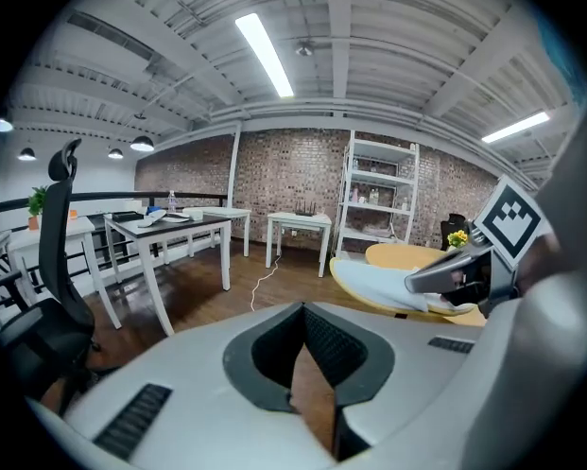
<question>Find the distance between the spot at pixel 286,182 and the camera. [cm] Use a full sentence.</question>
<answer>In this image, the depth of the spot at pixel 286,182 is roughly 255.1 centimeters.</answer>
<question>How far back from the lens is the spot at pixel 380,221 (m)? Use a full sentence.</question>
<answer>Relative to the camera, the spot at pixel 380,221 sits at a depth of 2.288 meters.</answer>
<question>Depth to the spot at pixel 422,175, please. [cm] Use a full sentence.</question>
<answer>The spot at pixel 422,175 lies at roughly 193.8 centimeters from the camera.</answer>
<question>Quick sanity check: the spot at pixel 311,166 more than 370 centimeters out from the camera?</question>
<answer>No</answer>
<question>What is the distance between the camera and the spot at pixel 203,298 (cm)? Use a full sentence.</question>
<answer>The z-distance from the camera to the spot at pixel 203,298 is 120.2 centimeters.</answer>
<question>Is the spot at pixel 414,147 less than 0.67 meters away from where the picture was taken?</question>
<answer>No</answer>
